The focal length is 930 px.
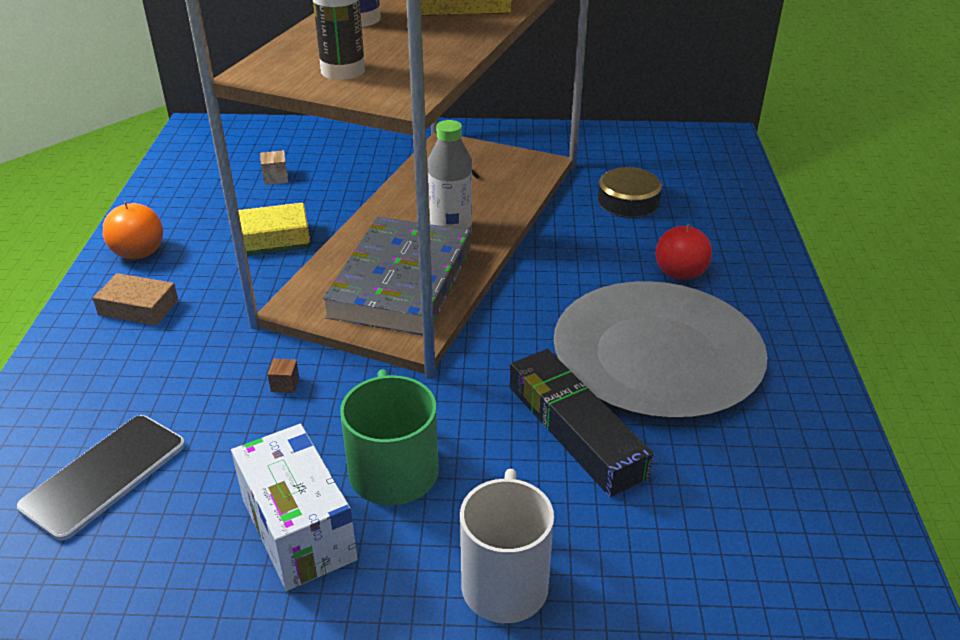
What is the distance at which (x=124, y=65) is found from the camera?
317.9cm

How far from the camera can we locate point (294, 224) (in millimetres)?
1177

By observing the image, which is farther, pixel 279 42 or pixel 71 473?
pixel 279 42

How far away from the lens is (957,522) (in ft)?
6.104

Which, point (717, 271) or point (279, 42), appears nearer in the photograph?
point (279, 42)

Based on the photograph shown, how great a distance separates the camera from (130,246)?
113.9cm

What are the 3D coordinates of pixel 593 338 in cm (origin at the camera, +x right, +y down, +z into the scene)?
(12.8, 2.1, 104.3)

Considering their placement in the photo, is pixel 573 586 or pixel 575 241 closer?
pixel 573 586

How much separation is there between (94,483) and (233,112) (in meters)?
0.803

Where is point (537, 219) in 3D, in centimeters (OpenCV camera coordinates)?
(7.8, -13.6, 125.1)

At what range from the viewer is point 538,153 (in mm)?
1368

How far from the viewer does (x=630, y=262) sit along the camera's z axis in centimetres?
117.2

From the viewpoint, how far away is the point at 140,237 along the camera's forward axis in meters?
1.139

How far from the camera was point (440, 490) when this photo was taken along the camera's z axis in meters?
0.876

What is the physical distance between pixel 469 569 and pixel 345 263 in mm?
510

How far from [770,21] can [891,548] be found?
85.7 cm

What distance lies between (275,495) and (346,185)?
2.100ft
